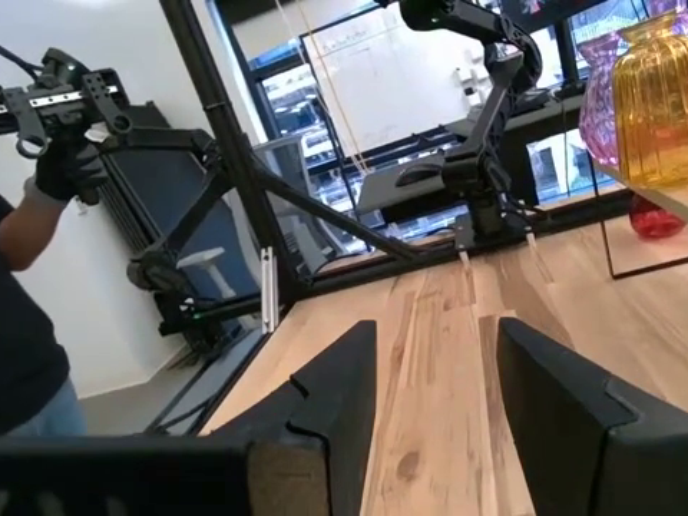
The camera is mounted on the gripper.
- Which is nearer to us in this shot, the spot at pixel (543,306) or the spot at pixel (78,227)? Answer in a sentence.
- The spot at pixel (543,306) is nearer.
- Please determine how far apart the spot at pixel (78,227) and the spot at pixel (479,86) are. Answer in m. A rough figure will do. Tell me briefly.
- 2.7 m
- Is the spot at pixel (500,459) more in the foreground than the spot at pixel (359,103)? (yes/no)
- Yes.
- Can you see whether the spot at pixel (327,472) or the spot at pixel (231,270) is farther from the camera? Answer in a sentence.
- That would be the spot at pixel (231,270).
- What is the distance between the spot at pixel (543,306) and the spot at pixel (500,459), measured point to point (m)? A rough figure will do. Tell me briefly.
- Approximately 0.2 m.
